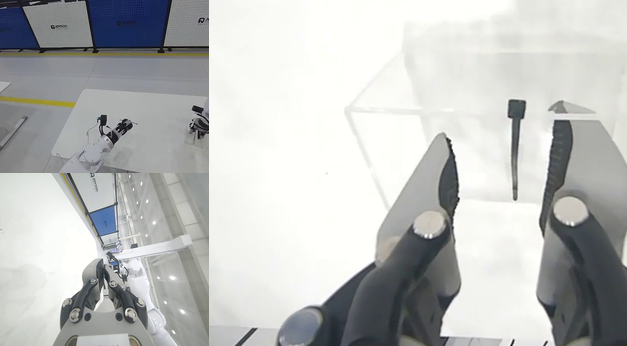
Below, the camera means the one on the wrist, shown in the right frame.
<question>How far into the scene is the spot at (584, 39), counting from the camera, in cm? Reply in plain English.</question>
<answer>The z-distance from the camera to the spot at (584, 39) is 11.0 cm.</answer>
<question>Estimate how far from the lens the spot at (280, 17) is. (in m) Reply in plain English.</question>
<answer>The spot at (280, 17) lies at roughly 0.147 m from the camera.</answer>
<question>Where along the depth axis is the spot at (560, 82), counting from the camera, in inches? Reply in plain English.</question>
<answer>From where the picture was taken, the spot at (560, 82) is about 4.9 in away.</answer>
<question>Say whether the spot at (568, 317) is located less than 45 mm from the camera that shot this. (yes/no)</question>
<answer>No.</answer>
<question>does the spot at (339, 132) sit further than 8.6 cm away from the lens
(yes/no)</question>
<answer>Yes.</answer>
